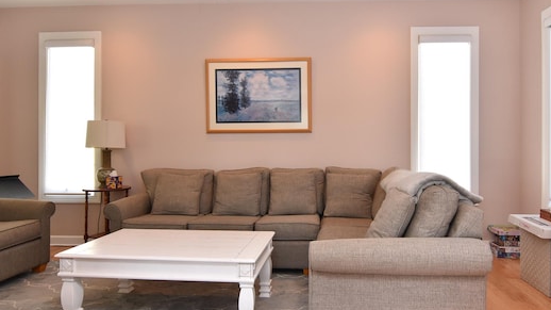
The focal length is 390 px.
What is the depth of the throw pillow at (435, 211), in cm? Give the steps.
Edges: (445, 184), (424, 237)
Actual size ≈ 31.5 cm
Size in pixels = √((445 − 424)² + (237 − 184)²) = 57 px
Depth = focal length × actual size ÷ size in pixels = 390 × 31.5 ÷ 57 = 215.5 cm
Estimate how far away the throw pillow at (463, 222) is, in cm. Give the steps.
Edges: (465, 200), (465, 237)
Actual size ≈ 20.2 cm
Size in pixels = 237 − 200 = 37 px
Depth = focal length × actual size ÷ size in pixels = 390 × 20.2 ÷ 37 = 212.9 cm
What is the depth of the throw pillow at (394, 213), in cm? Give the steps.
Edges: (395, 188), (370, 237)
Actual size ≈ 31.7 cm
Size in pixels = √((395 − 370)² + (237 − 188)²) = 55 px
Depth = focal length × actual size ÷ size in pixels = 390 × 31.7 ÷ 55 = 224.8 cm
